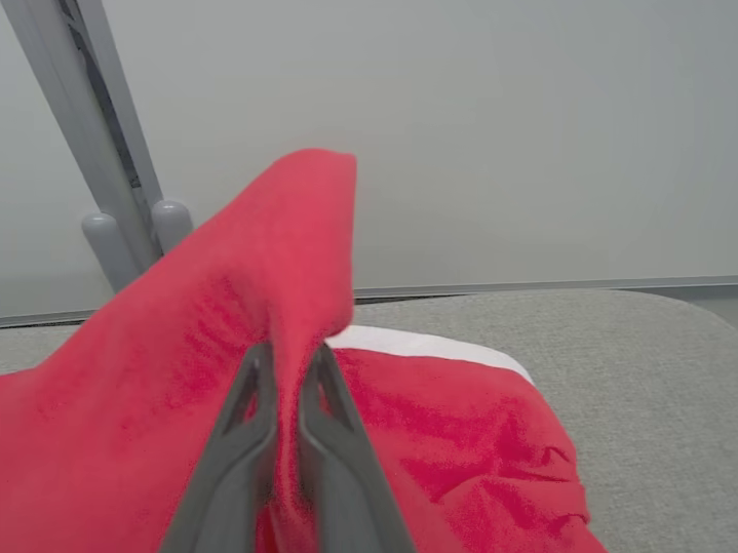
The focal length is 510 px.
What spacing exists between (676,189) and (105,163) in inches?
23.00

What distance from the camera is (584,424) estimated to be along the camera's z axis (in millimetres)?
231

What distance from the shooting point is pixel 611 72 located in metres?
0.477

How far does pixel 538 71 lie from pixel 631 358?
0.300m

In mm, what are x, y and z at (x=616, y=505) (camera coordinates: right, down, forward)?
(95, 89, 206)

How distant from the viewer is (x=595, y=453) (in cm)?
22.2

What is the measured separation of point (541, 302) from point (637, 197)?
374 millimetres

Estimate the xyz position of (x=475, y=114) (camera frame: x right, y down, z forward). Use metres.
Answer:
(0.094, -0.147, 0.492)

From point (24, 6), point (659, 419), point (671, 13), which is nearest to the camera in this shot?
point (659, 419)

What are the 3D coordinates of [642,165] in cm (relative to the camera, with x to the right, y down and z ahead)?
(26.8, -10.9, 56.1)

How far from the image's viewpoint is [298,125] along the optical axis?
47.2cm

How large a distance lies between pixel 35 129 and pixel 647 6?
20.31 inches

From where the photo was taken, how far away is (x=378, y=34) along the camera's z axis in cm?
42.3

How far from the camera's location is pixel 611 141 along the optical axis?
532mm

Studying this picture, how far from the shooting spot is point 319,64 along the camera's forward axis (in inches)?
17.04

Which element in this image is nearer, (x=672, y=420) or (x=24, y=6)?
(x=672, y=420)

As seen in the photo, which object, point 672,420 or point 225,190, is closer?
point 672,420

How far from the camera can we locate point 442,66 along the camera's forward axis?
452 mm

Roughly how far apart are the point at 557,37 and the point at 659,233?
0.970 ft

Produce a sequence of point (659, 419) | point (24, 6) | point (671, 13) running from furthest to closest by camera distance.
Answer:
point (671, 13) > point (24, 6) > point (659, 419)

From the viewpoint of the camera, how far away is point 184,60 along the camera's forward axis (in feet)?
1.346

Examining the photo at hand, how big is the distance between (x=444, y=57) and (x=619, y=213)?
0.286 metres
